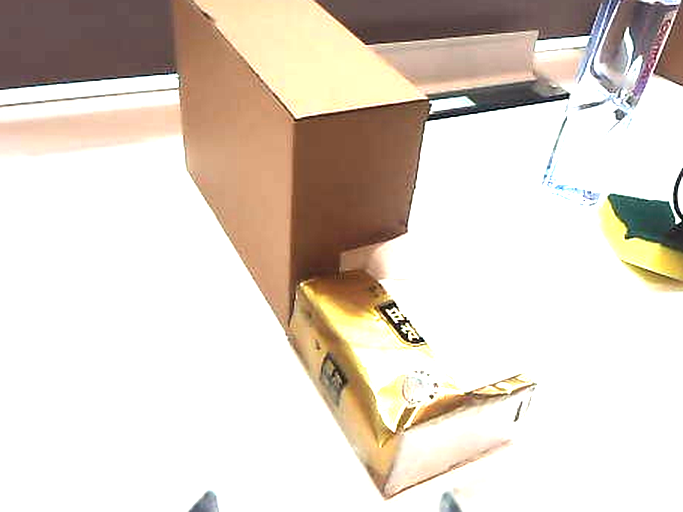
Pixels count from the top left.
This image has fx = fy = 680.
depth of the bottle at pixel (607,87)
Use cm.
59.2 centimetres
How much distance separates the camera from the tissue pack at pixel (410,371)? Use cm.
38.5 centimetres
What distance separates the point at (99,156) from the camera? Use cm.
64.2 centimetres
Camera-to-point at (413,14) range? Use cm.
81.8 centimetres
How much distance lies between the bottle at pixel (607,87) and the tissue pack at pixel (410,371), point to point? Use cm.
35.9 centimetres
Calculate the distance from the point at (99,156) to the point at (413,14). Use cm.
40.8 centimetres
